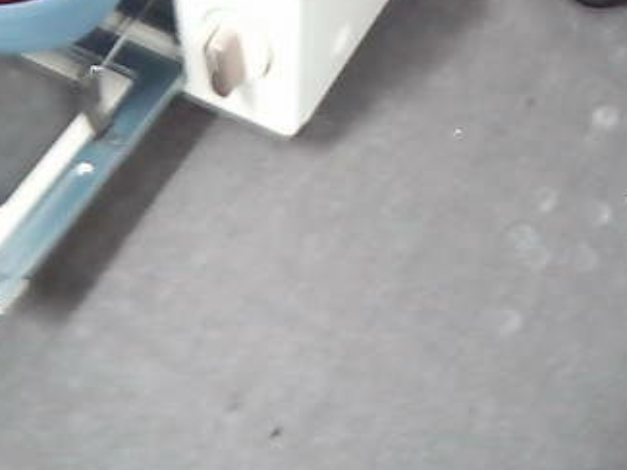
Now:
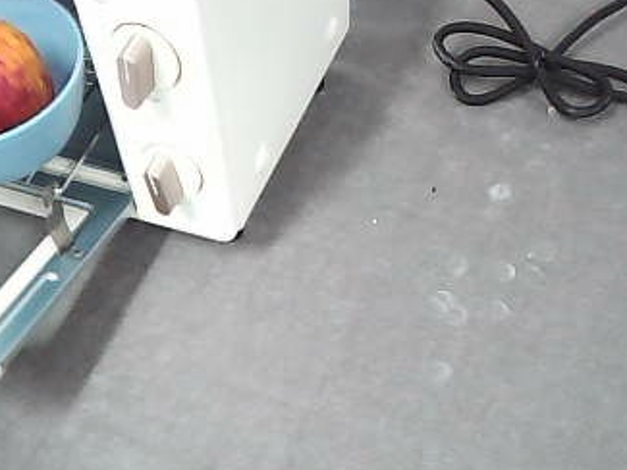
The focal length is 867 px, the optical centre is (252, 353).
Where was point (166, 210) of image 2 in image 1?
[224, 92]
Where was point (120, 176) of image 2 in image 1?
[173, 38]
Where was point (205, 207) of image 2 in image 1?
[269, 94]
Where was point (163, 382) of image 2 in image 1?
[195, 288]
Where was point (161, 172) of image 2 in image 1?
[224, 45]
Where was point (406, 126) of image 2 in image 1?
[508, 21]
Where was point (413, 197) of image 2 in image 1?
[506, 109]
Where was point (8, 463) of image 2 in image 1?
[14, 357]
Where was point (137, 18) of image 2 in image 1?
out of view
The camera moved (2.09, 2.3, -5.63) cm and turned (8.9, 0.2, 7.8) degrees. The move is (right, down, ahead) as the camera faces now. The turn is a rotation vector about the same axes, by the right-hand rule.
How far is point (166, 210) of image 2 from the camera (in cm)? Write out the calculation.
Same point in image 1: (224, 92)
Lens distortion: small
Corrected for the turn = (224, 92) rotated by (-8.9, -0.2, -7.8) degrees = (197, 239)
Disparity in x = 197 - 166 = 31 px
Pixels from centre = 197 - 252 = -55 px
Depth = (focal length × move right - pixels from centre × move ahead) / disparity = (867 × 2.09 - (-55) × (-5.63)) / 31 = (1812.03 - 309.65) / 31 = 1502.38 / 31 = 48.5 cm
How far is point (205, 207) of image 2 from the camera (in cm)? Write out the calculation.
Same point in image 1: (269, 94)
Lens distortion: small
Corrected for the turn = (269, 94) rotated by (-8.9, -0.2, -7.8) degrees = (240, 235)
Disparity in x = 240 - 205 = 35 px
Pixels from centre = 240 - 252 = -12 px
Depth = (focal length × move right - pixels from centre × move ahead) / disparity = (867 × 2.09 - (-12) × (-5.63)) / 35 = (1812.03 - 67.56) / 35 = 1744.47 / 35 = 49.8 cm
